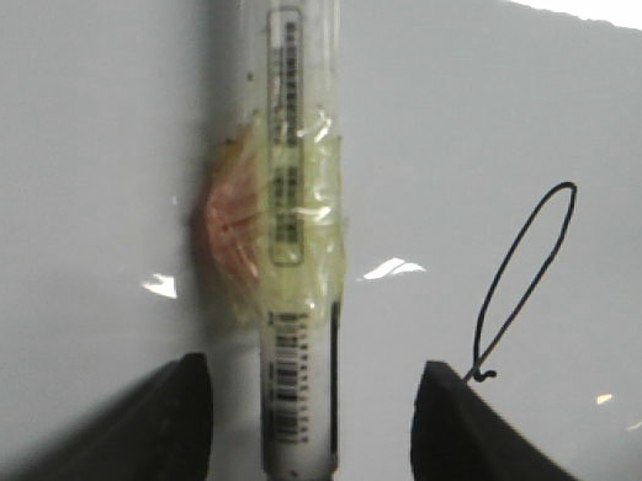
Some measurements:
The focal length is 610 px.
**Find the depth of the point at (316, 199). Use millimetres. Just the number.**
99

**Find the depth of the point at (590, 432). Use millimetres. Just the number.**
208

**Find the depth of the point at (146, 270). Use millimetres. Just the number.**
114

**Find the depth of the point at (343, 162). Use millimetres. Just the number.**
138

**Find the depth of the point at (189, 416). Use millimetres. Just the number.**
97

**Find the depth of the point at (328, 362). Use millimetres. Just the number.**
101

